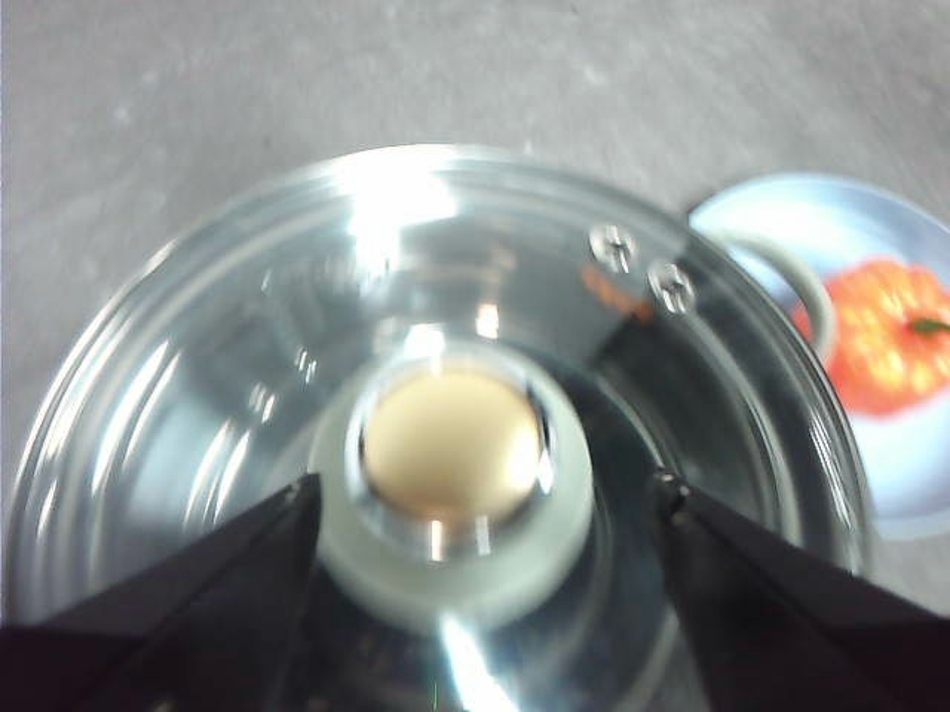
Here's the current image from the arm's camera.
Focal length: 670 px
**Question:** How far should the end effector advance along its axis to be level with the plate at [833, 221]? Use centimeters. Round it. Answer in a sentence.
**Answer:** The remaining forward travel before the fingers are even with the plate at [833, 221] is 28 cm.

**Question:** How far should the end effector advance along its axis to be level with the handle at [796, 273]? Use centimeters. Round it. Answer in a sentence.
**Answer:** The remaining forward travel before the fingers are even with the handle at [796, 273] is 13 cm.

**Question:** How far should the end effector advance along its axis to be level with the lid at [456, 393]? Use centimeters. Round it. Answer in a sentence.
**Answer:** The remaining forward travel before the fingers are even with the lid at [456, 393] is 2 cm.

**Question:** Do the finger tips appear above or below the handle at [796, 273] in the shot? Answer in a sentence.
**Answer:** The finger tips appear below the handle at [796, 273] in the shot.

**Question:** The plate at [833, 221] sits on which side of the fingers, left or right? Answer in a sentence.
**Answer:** From the hand's current position, the plate at [833, 221] is to the right.

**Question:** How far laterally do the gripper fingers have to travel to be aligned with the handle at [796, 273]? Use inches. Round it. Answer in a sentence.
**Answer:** Compared with the fingertips, the handle at [796, 273] sits off to the side by 4 in right.

